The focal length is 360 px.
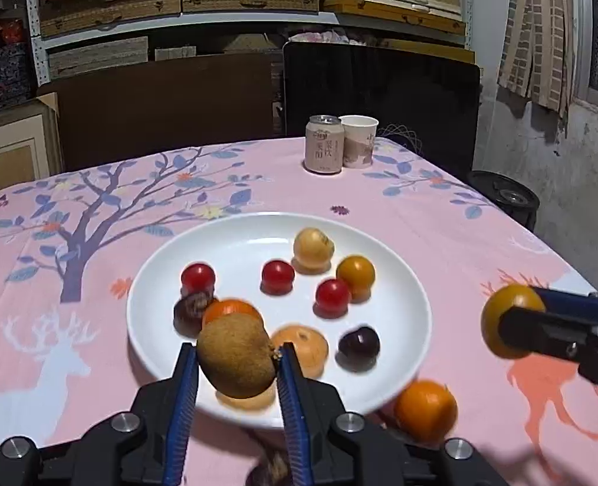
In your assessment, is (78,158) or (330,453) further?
(78,158)

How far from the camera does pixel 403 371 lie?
243mm

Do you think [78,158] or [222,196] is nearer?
[222,196]

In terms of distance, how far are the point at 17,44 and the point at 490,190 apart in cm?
203.6

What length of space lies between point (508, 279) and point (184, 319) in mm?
368

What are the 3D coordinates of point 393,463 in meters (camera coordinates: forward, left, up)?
(0.065, -0.022, -0.046)

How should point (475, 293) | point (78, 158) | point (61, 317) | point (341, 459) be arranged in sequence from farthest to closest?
point (78, 158)
point (475, 293)
point (61, 317)
point (341, 459)

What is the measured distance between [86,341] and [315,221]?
0.268 meters

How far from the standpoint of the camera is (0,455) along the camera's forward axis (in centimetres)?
4.8

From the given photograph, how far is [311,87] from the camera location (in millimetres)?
1292

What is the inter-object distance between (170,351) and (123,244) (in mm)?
195

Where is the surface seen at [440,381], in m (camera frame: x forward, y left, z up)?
(0.271, -0.122, -0.111)

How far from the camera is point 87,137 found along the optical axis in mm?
1150

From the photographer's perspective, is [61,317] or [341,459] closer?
[341,459]

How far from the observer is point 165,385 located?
9.2 centimetres

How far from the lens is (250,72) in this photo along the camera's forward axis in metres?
1.282

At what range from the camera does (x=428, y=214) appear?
0.506 metres

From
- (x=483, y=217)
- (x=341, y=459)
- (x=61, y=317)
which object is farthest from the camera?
(x=483, y=217)

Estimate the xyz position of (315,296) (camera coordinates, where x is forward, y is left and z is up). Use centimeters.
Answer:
(31.6, -1.5, -4.6)

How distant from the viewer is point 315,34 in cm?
132.2

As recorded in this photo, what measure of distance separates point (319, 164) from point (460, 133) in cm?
134.6

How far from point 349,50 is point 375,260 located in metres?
1.178

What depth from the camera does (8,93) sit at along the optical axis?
1.015 m
